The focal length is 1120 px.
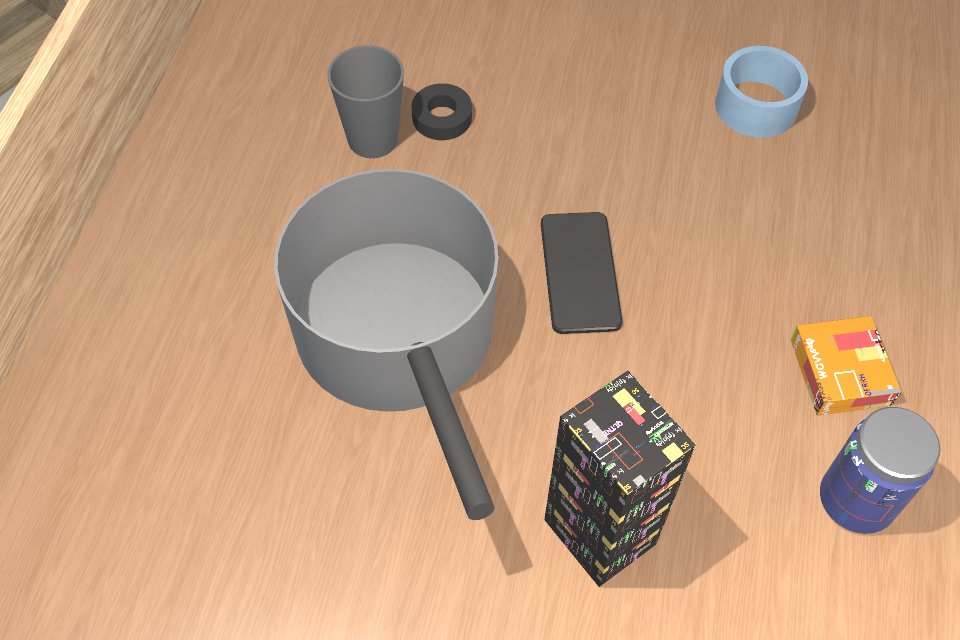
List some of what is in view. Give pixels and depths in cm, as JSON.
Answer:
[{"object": "pot", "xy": [394, 294], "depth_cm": 111.5}]

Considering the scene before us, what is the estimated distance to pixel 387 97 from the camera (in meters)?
1.127

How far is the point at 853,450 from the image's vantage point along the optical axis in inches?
36.26

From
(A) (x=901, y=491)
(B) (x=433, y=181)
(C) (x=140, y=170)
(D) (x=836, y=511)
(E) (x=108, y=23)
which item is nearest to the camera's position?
(A) (x=901, y=491)

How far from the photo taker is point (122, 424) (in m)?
1.041

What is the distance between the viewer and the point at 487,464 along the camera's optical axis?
3.357 feet

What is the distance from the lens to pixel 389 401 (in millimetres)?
1033

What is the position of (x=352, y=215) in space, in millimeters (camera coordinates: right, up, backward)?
(-124, 102, -1096)

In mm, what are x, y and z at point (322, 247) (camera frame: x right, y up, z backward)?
(-155, 71, -1102)

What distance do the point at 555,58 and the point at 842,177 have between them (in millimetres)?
348

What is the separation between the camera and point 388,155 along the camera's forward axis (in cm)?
121.5

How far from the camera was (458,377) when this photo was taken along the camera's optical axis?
1044 millimetres

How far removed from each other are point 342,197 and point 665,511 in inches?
16.59

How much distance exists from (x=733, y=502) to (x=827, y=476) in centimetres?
8.5

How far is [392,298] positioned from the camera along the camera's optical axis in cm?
111.3

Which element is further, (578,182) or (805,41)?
(805,41)

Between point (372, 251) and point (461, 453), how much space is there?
33.0cm

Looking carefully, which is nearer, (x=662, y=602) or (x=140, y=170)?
(x=662, y=602)
